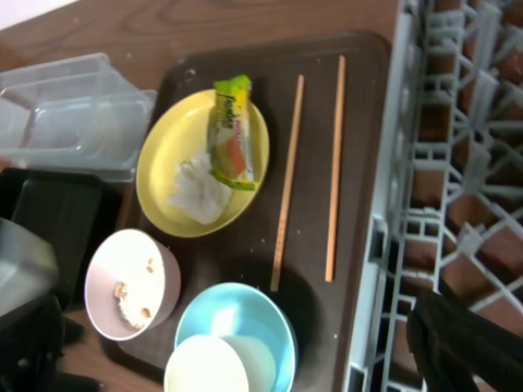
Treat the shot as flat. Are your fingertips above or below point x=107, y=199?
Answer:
below
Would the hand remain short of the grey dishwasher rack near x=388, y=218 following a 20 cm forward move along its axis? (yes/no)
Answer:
no
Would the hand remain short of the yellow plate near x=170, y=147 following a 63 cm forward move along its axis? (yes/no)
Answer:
no
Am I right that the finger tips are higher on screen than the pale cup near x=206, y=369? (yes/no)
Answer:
yes
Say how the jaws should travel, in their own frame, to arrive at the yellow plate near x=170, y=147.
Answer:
8.0 cm left, 6.4 cm down, 37.1 cm forward
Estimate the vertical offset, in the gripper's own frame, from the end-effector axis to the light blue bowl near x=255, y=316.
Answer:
17.5 cm down
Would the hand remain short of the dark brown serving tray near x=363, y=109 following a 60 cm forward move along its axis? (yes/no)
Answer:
no
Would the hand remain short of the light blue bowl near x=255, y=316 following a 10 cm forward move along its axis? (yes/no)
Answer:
yes
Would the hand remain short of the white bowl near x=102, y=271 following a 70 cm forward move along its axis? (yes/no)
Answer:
no
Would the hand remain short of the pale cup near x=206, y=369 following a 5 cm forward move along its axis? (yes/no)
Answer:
yes
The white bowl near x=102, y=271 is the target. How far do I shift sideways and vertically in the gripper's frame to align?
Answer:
15.6 cm left, 19.2 cm down
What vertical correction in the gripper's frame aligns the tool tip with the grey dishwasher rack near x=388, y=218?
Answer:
4.4 cm down
